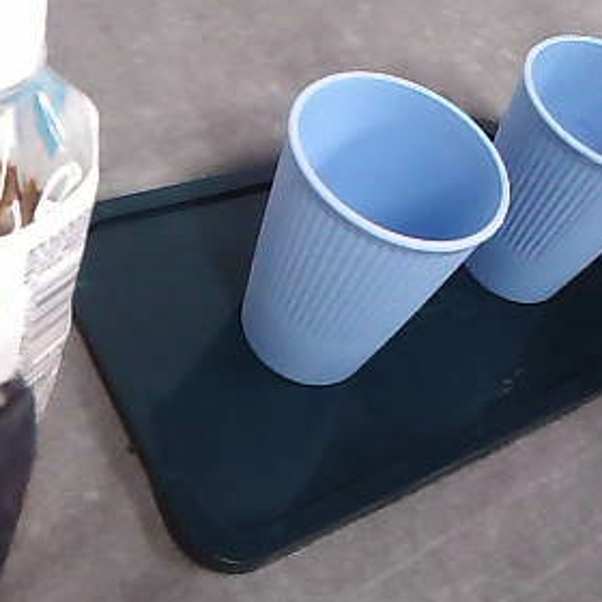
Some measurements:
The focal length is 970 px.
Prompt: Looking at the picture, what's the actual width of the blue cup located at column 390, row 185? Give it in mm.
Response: Just about 75 mm.

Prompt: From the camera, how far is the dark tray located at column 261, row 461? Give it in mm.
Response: I'd estimate 366 mm.

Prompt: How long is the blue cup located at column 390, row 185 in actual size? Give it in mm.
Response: Roughly 121 mm at its longest.

